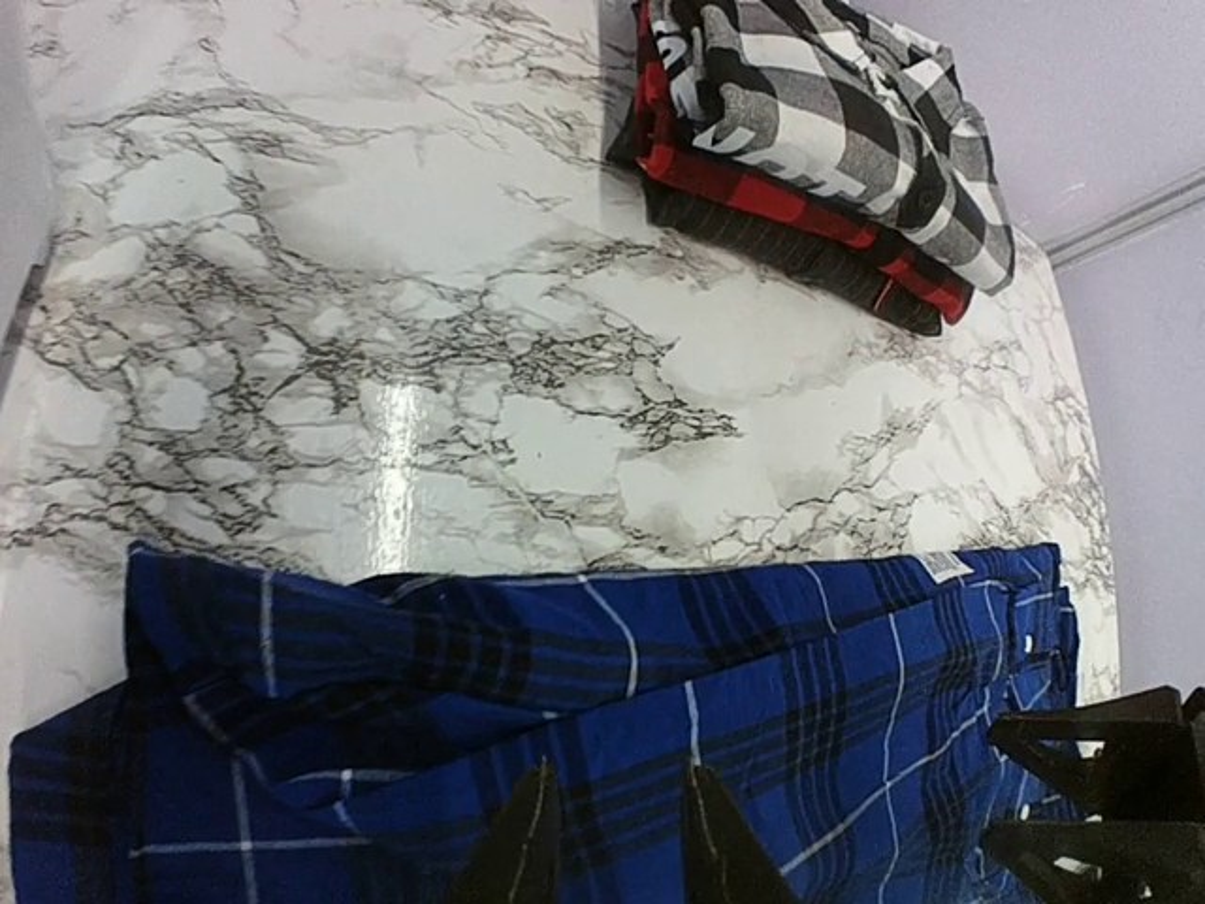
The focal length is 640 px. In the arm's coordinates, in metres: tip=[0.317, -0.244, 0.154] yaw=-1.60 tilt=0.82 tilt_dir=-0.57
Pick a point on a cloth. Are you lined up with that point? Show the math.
Cloth: at (311, 739)
Where the gripper would land if lowered vertically: (455, 710)
Gap right in the picture ~ -0.046 m
Gap up in the picture ~ -0.010 m
Picture right, in the arm's axes = (cos(yaw), sin(yaw)) = (cos(-1.60), sin(-1.60)) = (-0.029, -1.000)
Picture up, in the arm's axes = (-sin(yaw), cos(yaw)) = (1.000, -0.029)
Move = gap right * picture right + gap up * picture up = -0.046 * (-0.029, -1.000) + (-0.010) * (1.000, -0.029) = (-0.009, 0.046) m
Target = tip + move = (0.317, -0.244) + (-0.009, 0.046) = (0.308, -0.198) m
Distance to move = sqrt((-0.009)**2 + 0.046**2) = 0.047 m
Lined up (within 0.02 m)? 0.047 >= 0.02, so no
